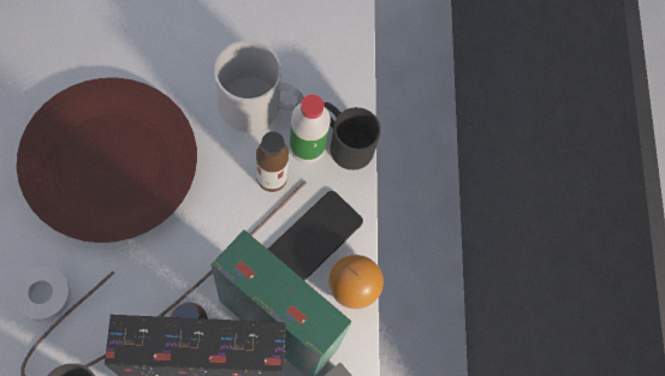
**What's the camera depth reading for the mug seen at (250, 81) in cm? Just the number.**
135

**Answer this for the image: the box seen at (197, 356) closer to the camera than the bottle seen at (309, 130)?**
yep

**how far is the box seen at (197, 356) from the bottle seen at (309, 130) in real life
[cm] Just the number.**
39

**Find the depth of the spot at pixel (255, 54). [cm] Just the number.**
128

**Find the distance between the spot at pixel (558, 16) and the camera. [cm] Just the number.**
147

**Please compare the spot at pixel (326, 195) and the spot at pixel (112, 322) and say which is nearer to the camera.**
spot at pixel (112, 322)

